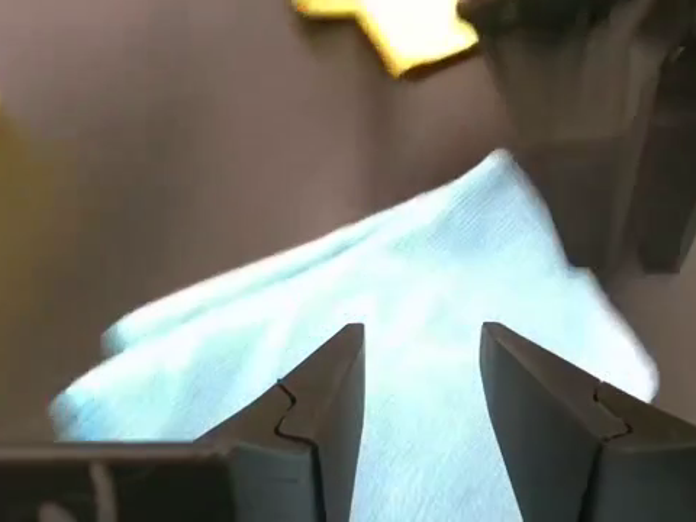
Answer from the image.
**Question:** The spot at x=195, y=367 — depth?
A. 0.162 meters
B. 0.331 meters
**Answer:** A.

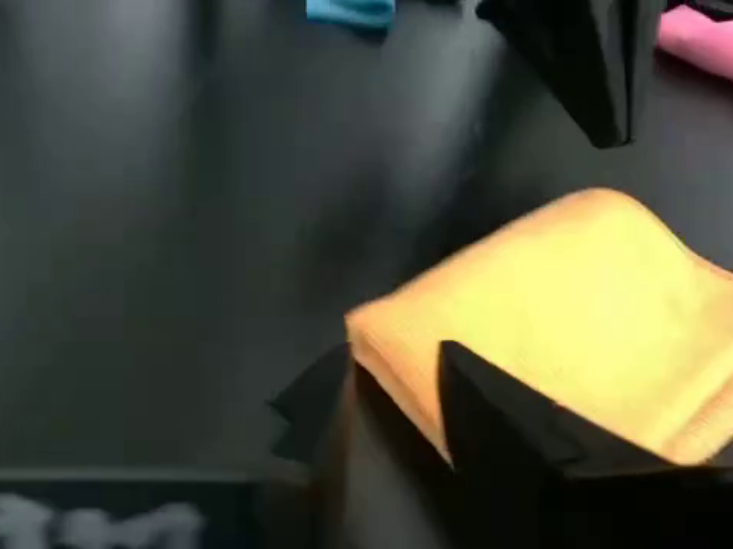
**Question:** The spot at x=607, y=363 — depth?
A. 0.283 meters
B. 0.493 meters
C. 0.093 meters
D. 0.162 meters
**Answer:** D.

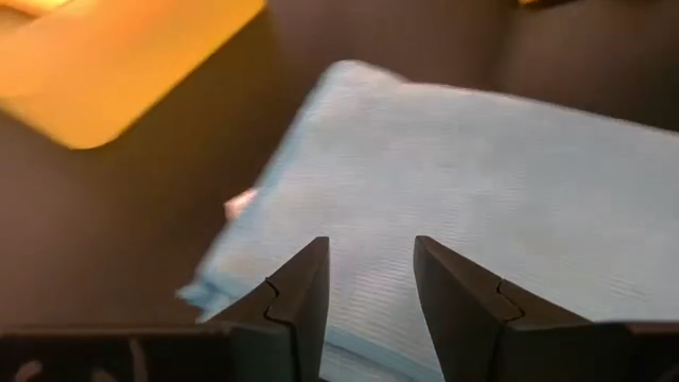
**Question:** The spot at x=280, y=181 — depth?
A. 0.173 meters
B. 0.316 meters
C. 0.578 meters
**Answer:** A.

